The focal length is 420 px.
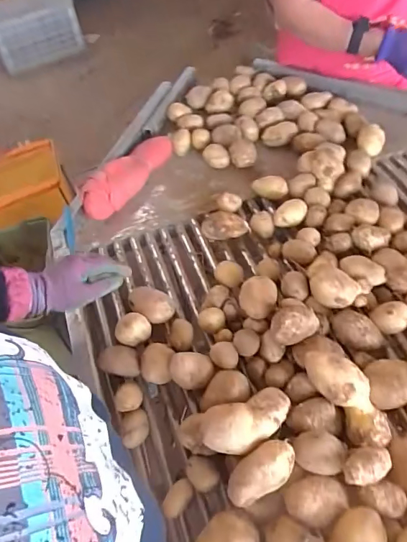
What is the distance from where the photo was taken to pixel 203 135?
1.010 metres

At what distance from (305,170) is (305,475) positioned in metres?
0.603

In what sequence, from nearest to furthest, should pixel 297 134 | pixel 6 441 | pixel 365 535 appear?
1. pixel 6 441
2. pixel 365 535
3. pixel 297 134

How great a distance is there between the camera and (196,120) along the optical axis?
3.471 ft

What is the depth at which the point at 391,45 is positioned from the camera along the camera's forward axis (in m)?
0.867

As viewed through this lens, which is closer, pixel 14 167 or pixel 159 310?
pixel 159 310

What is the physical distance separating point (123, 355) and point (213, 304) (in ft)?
0.574

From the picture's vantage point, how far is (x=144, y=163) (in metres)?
0.966

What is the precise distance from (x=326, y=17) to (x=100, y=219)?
0.676 meters

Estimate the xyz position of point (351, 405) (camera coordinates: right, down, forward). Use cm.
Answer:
(20.9, 19.0, 58.7)

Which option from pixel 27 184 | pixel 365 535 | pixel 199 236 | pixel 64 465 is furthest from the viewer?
pixel 27 184

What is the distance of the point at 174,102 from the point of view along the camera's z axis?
1062 mm

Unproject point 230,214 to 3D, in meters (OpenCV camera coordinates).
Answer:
(0.054, -0.112, 0.831)

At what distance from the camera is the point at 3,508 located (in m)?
0.245

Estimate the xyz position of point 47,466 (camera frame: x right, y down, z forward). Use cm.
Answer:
(-10.8, 13.5, 28.7)

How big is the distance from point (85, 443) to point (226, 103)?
0.959 metres

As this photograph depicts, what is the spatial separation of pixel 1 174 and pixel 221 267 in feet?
2.843

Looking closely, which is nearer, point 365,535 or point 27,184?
point 365,535

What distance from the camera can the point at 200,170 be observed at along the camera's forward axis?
0.978m

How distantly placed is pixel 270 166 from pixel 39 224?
2.069ft

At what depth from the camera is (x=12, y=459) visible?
0.873ft

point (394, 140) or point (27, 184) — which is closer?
point (394, 140)

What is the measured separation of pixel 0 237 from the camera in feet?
3.794
